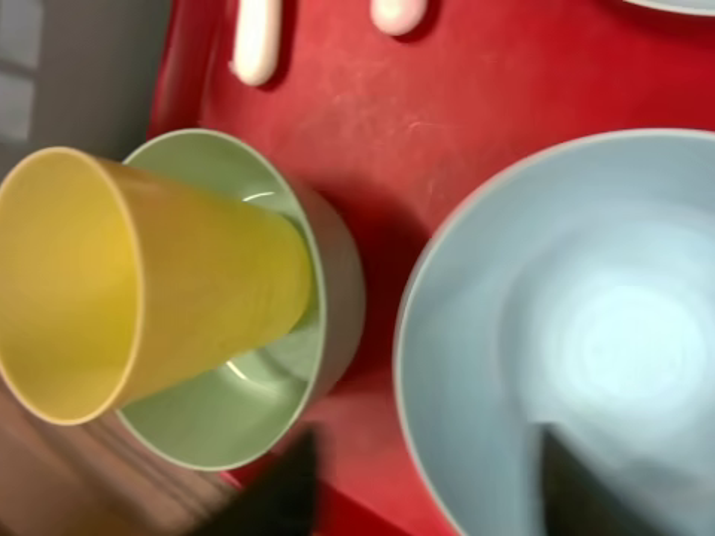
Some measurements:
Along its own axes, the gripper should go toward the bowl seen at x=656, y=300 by 7.0 cm to the right and 0.0 cm up.
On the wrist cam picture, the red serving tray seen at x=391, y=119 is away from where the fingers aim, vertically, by 4.5 cm up.
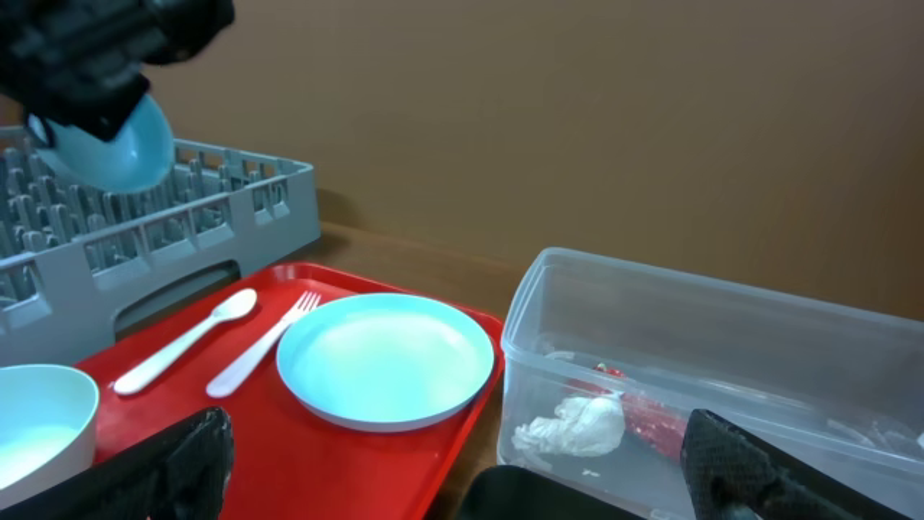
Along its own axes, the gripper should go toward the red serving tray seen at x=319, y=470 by 9.2 cm to the left and 18.4 cm down.
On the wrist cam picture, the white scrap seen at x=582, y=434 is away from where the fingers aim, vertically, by 14.1 cm down.
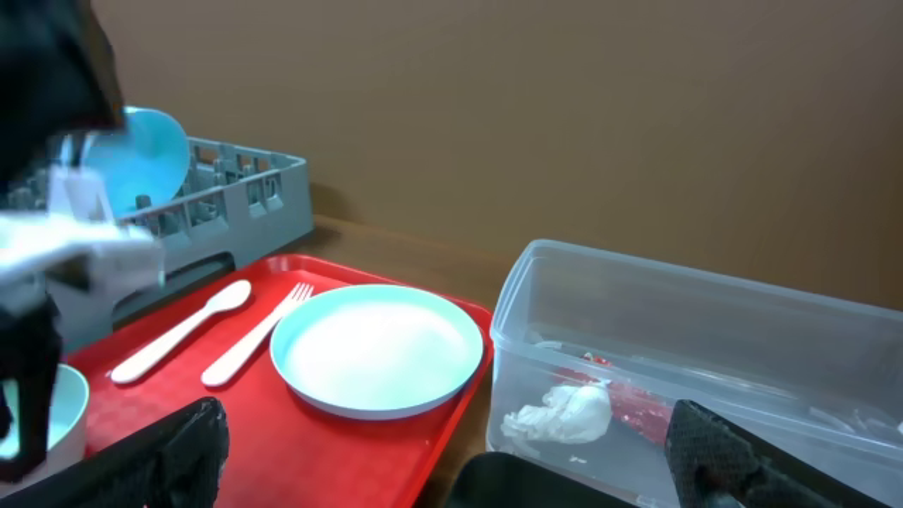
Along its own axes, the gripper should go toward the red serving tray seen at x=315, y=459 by 8.9 cm to the left and 18.0 cm down.
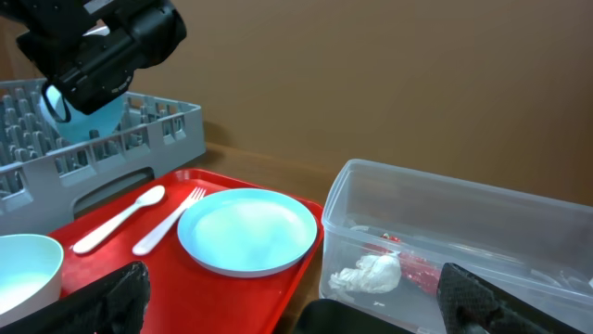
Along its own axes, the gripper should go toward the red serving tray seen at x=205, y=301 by 9.1 cm to the left and 18.2 cm down.
